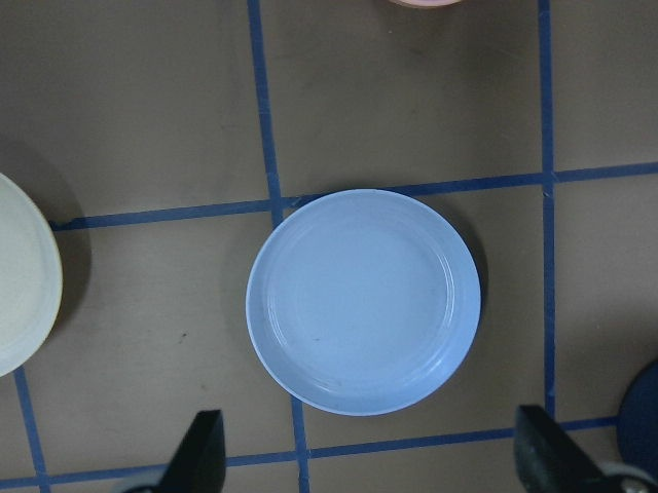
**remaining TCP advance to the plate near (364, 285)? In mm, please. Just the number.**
267

